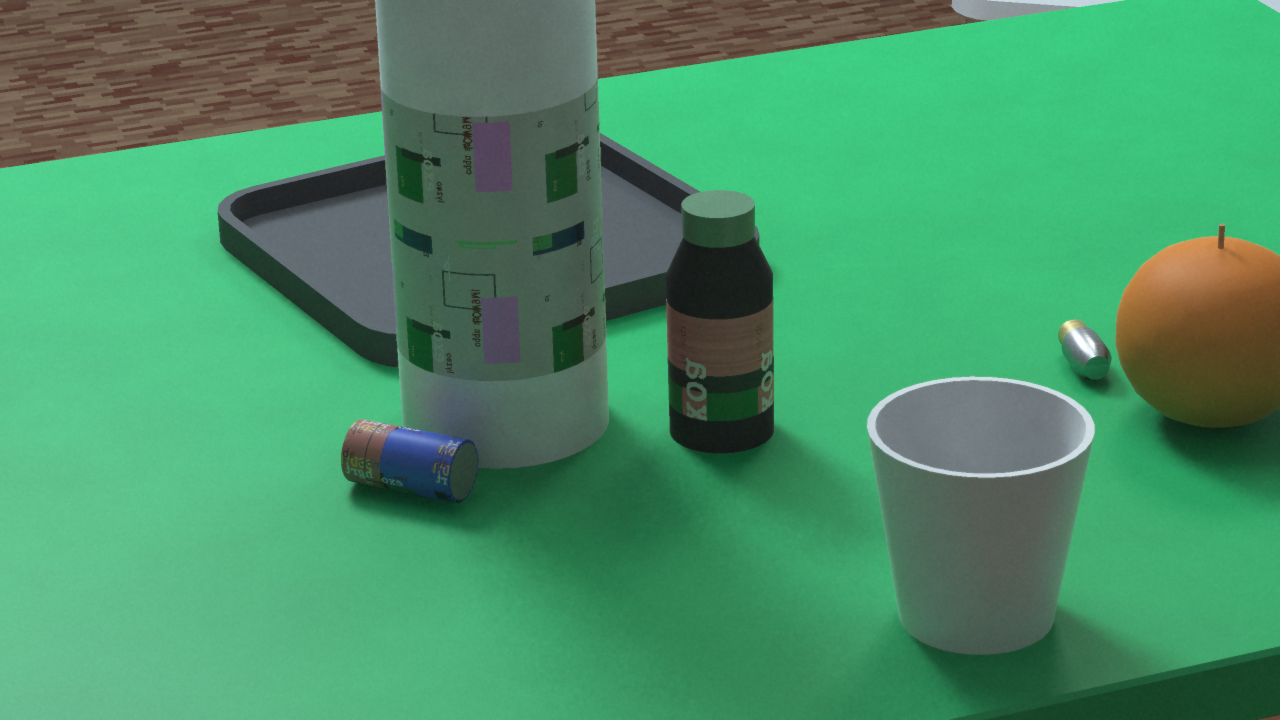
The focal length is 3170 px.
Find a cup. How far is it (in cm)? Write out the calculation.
Location: (979, 526)
Edges: (933, 646), (992, 377)
Apparent size = √((992 - 933)² + (646 - 377)²) = 275 px
Physical size ≈ 10.5 cm
Depth = focal length × physical size / apparent size = 3170 × 10.5 / 275 = 121.0 cm
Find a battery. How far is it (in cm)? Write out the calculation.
Location: (409, 460)
Edges: (342, 447), (476, 473)
Apparent size = √((476 - 342)² + (473 - 447)²) = 136 px
Physical size ≈ 5.6 cm
Depth = focal length × physical size / apparent size = 3170 × 5.6 / 136 = 130.5 cm
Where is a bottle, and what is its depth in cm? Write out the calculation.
Location: (720, 328)
Edges: (717, 190), (722, 452)
Apparent size = √((722 - 717)² + (452 - 190)²) = 262 px
Physical size ≈ 10.9 cm
Depth = focal length × physical size / apparent size = 3170 × 10.9 / 262 = 131.9 cm
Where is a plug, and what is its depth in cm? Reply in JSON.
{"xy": [1084, 350], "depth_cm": 136.3}
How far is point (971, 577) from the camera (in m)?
1.15
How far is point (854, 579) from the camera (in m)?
1.22
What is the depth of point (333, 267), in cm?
149.6
